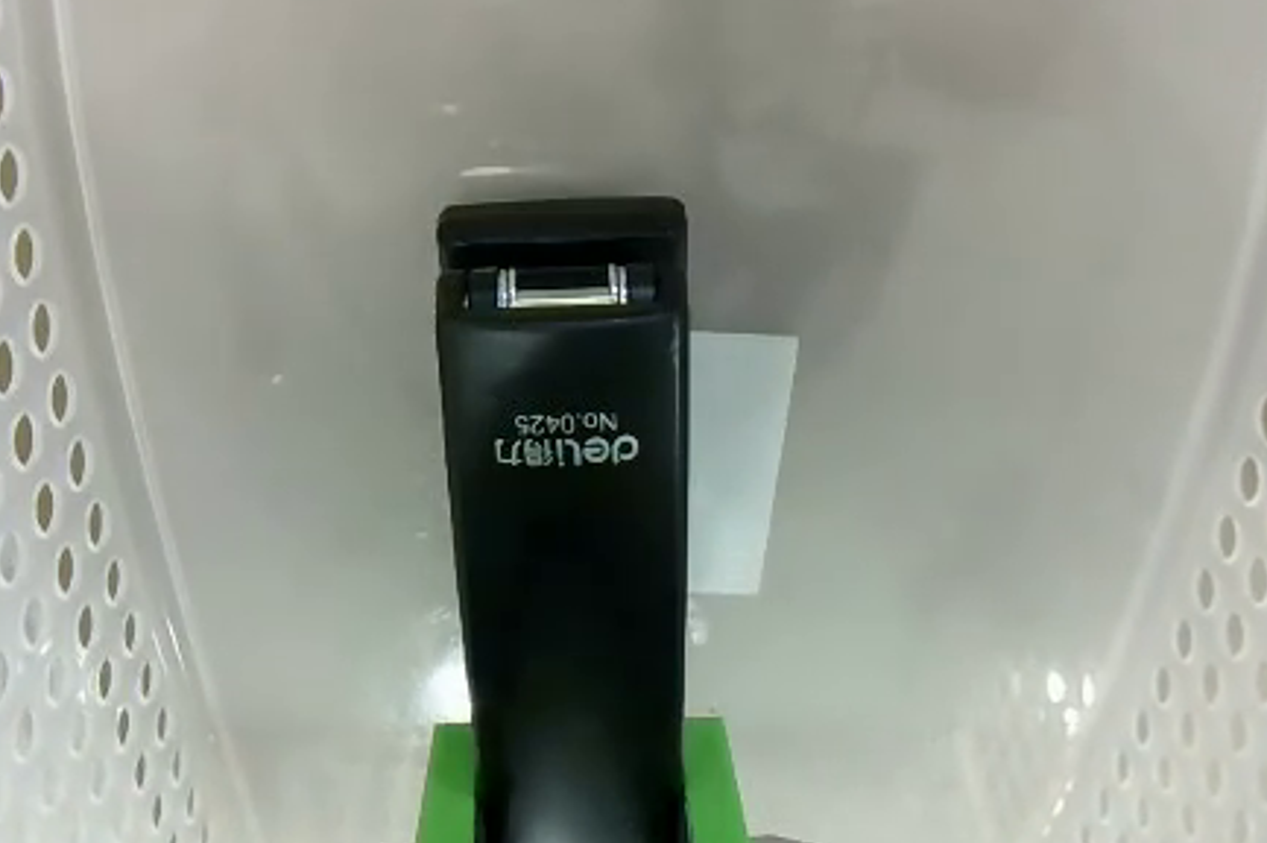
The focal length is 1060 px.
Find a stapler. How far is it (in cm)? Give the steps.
Pixel: (563, 586)
Edge pixels: (461, 601), (686, 595)
Apparent size = sqrt((686 - 461)**2 + (601 - 595)**2) = 225 px
Real size ~ 2.5 cm
Depth = focal length * real size / apparent size = 1060 * 2.5 / 225 = 11.8 cm
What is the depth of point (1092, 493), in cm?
16.6
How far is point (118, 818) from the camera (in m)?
0.172
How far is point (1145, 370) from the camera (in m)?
0.153
